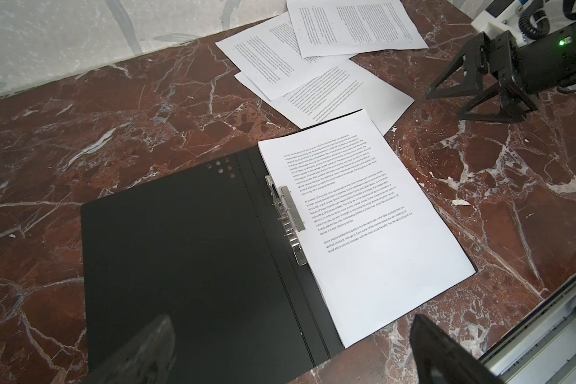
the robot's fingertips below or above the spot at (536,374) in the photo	above
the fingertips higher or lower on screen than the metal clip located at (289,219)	lower
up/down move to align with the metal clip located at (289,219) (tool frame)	down by 10.4 cm
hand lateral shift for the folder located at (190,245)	left by 13.6 cm
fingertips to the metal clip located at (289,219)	25.8 cm
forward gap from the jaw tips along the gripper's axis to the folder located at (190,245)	20.8 cm
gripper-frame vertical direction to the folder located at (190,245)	down
